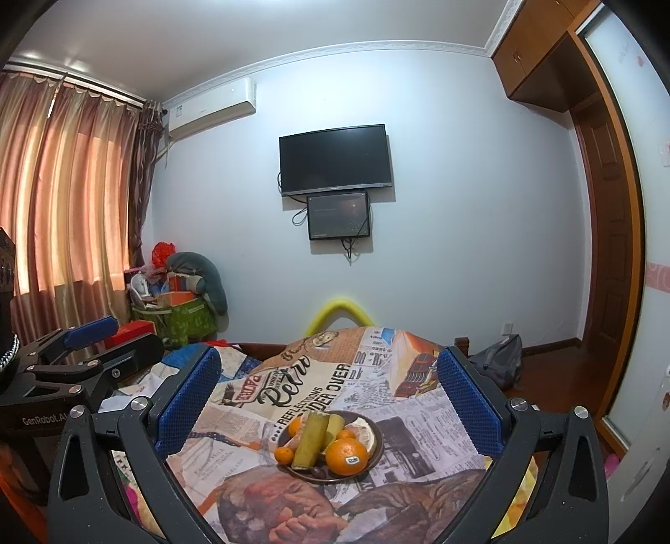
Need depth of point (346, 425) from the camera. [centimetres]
Approx. 46.4 centimetres
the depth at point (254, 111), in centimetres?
Approx. 165.3 centimetres
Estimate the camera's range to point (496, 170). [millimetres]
Approx. 1421 millimetres
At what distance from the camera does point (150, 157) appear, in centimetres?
Approx. 173.4 centimetres
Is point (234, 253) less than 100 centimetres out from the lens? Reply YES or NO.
NO
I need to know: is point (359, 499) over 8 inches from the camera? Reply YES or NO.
YES
